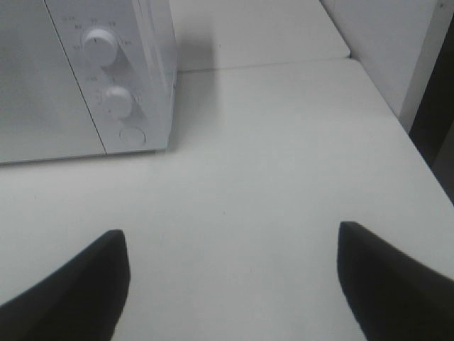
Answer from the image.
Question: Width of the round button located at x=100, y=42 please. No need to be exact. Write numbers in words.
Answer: four centimetres

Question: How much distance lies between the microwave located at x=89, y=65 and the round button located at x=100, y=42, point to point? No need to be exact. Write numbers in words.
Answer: five centimetres

